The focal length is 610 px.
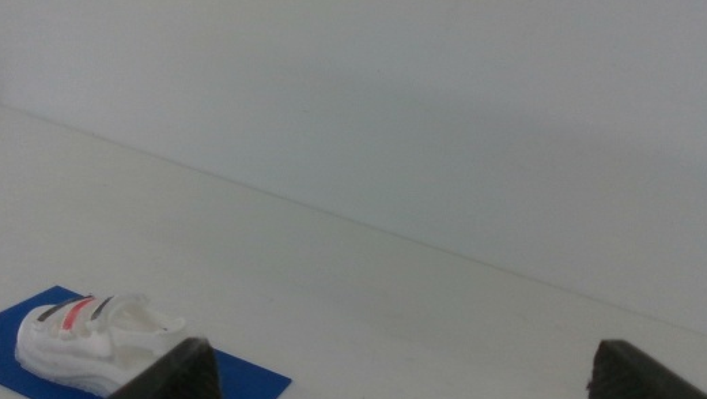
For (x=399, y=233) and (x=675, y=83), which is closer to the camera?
(x=675, y=83)

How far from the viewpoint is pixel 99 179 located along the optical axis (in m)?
0.68

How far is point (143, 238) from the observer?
0.56m

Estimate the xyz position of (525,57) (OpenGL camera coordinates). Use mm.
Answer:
(167, 137, -599)

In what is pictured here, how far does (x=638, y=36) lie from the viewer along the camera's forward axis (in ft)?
1.84

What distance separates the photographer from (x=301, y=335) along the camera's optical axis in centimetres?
46.5

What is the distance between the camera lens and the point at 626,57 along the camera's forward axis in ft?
1.86

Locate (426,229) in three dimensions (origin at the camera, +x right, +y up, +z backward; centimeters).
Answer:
(8.1, -3.3, -68.1)

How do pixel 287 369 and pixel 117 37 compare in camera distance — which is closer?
pixel 287 369

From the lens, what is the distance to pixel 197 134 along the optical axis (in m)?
0.76

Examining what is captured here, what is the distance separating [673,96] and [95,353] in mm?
519

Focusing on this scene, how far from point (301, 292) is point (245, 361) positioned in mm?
117

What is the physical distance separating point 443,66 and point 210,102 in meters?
0.29

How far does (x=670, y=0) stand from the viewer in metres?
0.54

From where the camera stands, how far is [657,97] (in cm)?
56.6

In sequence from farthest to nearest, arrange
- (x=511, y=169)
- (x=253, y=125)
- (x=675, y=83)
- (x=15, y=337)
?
(x=253, y=125), (x=511, y=169), (x=675, y=83), (x=15, y=337)

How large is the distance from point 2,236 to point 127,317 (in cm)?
21.8
